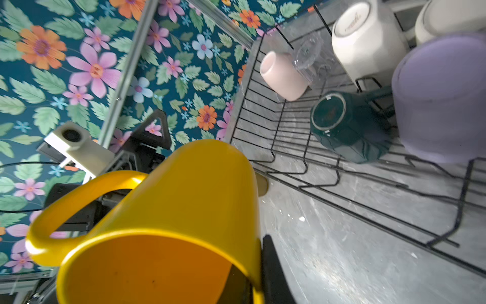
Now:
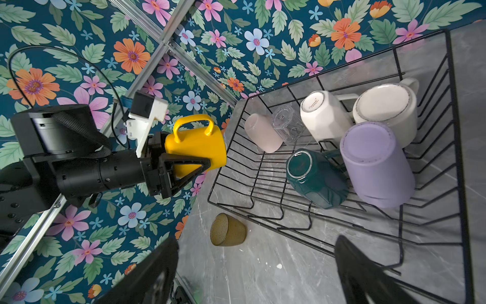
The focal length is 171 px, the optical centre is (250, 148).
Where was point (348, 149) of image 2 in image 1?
[405, 83]
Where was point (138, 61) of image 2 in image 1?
[136, 2]
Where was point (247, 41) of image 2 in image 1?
out of view
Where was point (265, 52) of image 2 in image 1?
out of view
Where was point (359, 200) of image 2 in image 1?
[406, 153]
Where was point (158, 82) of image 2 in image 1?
[162, 28]
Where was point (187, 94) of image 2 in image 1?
[196, 39]
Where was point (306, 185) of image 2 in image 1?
[336, 137]
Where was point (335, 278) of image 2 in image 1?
[363, 235]
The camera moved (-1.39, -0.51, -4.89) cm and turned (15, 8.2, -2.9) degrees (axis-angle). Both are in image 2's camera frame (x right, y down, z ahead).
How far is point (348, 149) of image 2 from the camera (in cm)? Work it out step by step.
Same point in image 1: (405, 83)
Lens distortion: small, but non-square pixels can throw off triangulation
Estimated depth ≈ 22.4 cm
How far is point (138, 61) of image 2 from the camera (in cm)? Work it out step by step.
Same point in image 1: (136, 2)
Lens distortion: small, but non-square pixels can throw off triangulation
Estimated depth ≈ 64.9 cm
